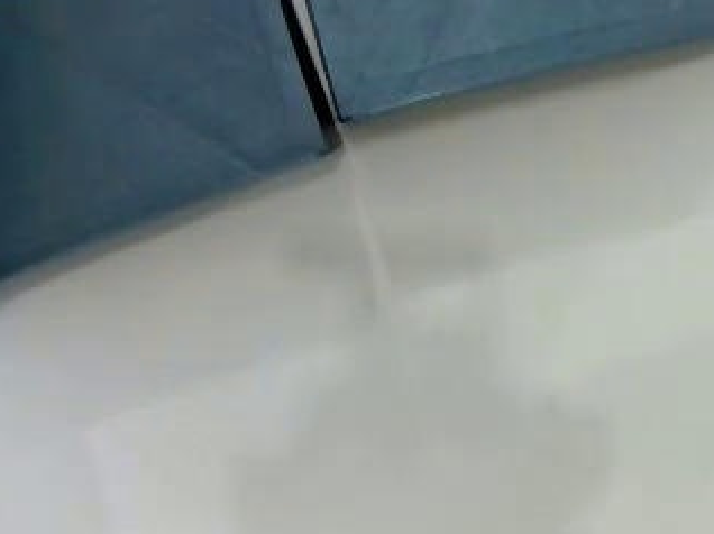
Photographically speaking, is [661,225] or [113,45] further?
[661,225]

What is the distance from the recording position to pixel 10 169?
11.98 inches

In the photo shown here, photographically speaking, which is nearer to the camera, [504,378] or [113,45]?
[113,45]

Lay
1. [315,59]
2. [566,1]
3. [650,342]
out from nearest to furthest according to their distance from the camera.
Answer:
[566,1] → [315,59] → [650,342]

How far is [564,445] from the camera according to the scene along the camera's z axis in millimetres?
343

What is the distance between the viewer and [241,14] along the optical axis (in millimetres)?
291

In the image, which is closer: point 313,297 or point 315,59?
point 315,59

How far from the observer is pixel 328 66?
0.297 m

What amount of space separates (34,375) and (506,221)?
0.759 ft

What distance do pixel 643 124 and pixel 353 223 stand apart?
0.137 meters

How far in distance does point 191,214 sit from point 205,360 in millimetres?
66

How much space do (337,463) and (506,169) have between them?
5.87 inches

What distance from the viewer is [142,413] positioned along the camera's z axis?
14.28 inches

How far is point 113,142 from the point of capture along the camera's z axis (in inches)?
11.83

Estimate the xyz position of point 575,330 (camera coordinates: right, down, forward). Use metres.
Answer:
(0.095, 0.027, 0.345)

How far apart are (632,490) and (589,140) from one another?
15.9cm

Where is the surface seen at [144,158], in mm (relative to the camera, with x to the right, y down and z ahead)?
(-81, -42, 301)

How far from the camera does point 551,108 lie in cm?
35.3

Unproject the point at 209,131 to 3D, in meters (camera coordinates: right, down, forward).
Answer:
(-0.055, -0.051, 0.298)

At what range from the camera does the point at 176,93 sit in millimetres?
296

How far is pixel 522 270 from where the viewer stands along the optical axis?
0.350 m

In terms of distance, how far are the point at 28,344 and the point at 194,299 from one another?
0.088 meters

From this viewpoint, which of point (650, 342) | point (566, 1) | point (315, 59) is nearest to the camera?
point (566, 1)
